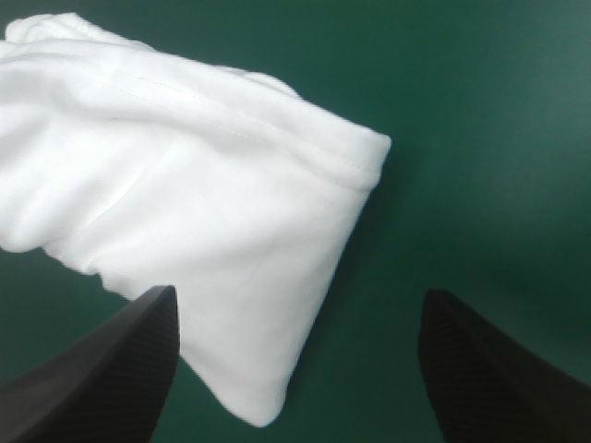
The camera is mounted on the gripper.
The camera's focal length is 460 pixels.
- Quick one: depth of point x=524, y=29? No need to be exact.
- About 14 cm from the camera.
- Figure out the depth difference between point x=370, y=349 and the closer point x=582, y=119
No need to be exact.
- Estimated 4 cm.
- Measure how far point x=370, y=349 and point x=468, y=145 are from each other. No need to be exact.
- Just about 8 cm.
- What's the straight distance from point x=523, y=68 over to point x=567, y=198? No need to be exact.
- Estimated: 4 cm.
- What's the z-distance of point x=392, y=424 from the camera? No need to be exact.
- Looks like 17 cm.
